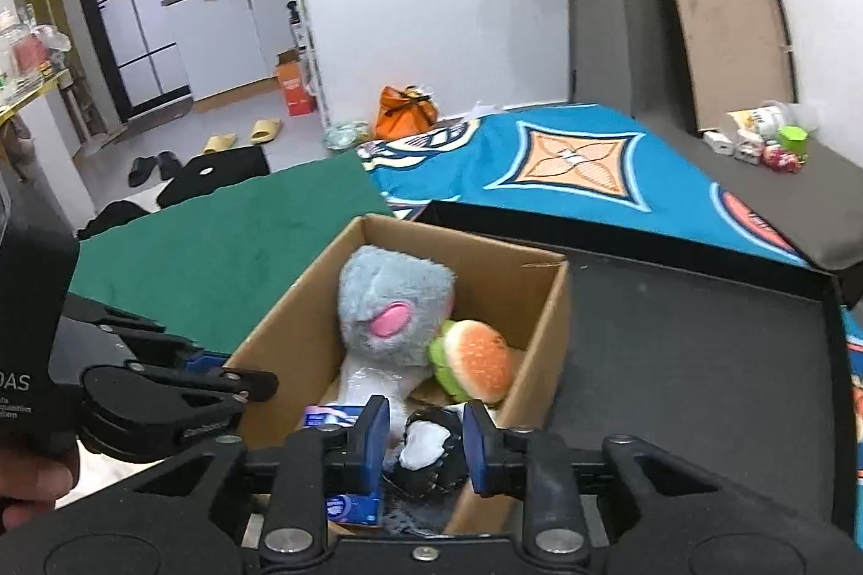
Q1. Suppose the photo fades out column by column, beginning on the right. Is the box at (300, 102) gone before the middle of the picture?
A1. No.

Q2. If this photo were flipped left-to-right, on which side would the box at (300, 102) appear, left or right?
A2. Right.

